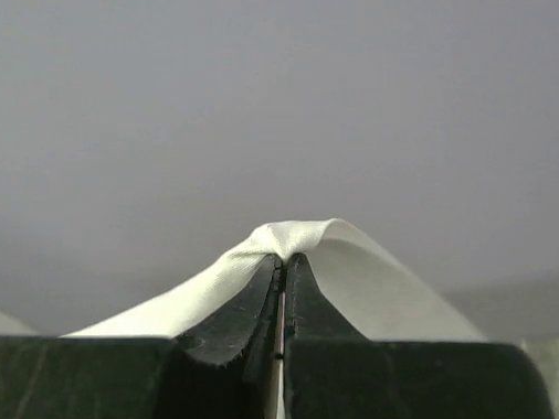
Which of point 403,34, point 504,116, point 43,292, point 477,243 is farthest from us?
point 43,292

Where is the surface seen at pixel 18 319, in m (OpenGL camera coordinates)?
(-0.491, -0.207, -0.837)

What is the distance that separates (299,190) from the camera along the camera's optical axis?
0.454m

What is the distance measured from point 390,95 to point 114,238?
410 mm

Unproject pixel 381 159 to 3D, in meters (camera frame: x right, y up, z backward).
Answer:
(0.096, 0.047, -0.403)

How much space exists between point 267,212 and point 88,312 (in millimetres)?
457

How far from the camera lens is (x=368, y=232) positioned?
0.482 meters

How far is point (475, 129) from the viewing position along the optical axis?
1.181ft

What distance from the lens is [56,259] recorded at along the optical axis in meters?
0.654

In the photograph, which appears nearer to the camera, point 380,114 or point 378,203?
point 380,114

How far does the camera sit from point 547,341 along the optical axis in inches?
22.12

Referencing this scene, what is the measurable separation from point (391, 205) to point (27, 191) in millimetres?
437

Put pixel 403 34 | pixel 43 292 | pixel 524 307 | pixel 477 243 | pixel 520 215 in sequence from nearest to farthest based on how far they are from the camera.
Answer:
pixel 403 34
pixel 520 215
pixel 477 243
pixel 524 307
pixel 43 292

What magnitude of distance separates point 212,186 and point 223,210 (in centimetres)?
3.7

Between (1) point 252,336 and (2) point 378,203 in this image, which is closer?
(1) point 252,336

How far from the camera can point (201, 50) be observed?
0.360 metres

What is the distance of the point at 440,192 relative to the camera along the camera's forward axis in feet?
1.373

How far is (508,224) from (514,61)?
0.186m

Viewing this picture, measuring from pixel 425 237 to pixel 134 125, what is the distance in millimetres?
326

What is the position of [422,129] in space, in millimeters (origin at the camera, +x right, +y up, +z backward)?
(124, 69, -370)

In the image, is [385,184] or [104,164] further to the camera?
[104,164]

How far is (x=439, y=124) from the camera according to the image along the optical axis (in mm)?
363

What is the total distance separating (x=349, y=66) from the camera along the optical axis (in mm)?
343
